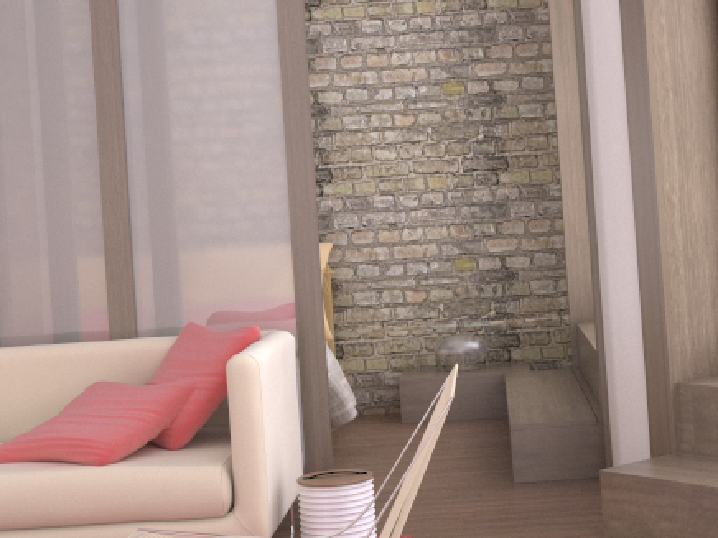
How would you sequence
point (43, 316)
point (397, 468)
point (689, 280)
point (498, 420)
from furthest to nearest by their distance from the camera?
point (498, 420)
point (397, 468)
point (43, 316)
point (689, 280)

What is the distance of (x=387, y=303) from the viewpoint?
27.2 feet

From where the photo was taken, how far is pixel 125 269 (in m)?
5.52

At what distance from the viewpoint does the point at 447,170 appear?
324 inches

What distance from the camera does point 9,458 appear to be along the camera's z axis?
4737 mm

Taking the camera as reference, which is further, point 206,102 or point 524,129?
point 524,129

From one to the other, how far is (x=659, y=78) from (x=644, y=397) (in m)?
1.15

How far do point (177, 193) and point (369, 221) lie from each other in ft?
9.43

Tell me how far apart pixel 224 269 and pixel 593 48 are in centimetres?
160

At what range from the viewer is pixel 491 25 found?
817 centimetres

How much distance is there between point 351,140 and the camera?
8.27 meters

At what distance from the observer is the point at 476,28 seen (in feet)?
26.8

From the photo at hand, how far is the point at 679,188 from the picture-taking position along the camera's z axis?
16.9ft

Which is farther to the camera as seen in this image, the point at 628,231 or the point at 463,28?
the point at 463,28

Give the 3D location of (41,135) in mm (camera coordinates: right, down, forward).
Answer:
(-1195, -508, 5589)

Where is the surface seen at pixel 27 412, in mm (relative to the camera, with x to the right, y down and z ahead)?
(-1173, 503, 5326)

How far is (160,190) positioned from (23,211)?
54 cm

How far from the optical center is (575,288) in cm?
777

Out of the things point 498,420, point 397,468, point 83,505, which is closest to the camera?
point 83,505

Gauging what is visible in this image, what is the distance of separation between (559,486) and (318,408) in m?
1.10

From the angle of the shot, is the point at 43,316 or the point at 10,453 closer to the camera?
the point at 10,453

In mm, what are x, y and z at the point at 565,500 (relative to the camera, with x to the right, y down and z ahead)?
(793, 885, 5622)

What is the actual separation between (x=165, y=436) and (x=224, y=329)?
81cm
